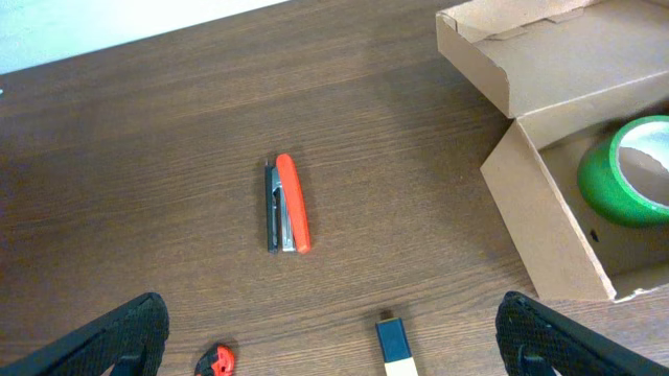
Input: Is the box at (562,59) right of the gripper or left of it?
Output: right
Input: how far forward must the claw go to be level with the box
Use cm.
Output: 24
